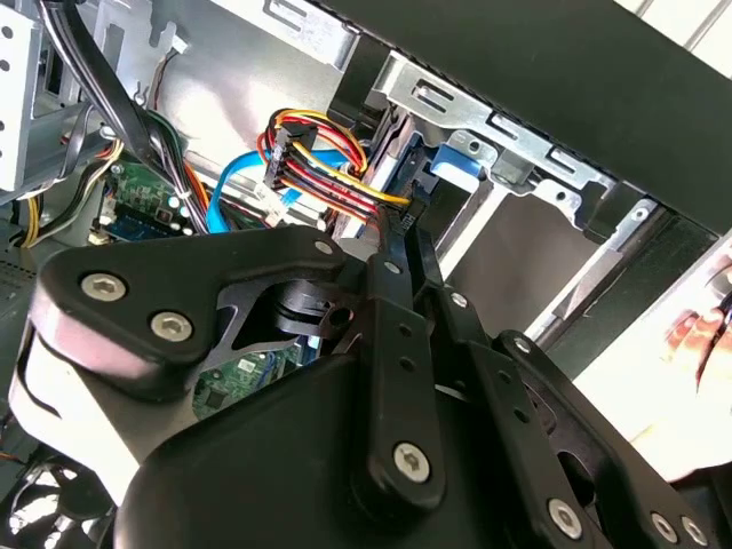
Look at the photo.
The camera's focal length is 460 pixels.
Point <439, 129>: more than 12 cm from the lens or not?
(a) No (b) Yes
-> b
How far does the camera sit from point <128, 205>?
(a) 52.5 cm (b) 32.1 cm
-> b
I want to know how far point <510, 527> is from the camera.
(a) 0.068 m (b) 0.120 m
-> a
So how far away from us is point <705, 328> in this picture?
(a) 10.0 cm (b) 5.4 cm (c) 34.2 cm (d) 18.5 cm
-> c
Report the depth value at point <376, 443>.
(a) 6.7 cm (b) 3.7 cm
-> a
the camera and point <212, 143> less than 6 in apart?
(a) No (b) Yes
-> a
